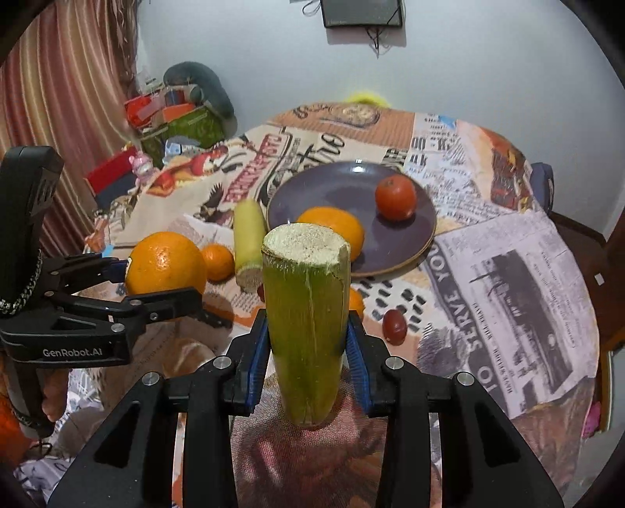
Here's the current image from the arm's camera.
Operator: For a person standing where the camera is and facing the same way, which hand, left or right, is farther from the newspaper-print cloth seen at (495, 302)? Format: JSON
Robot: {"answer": "left"}
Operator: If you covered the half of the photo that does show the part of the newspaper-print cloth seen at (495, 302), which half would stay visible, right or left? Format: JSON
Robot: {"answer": "left"}
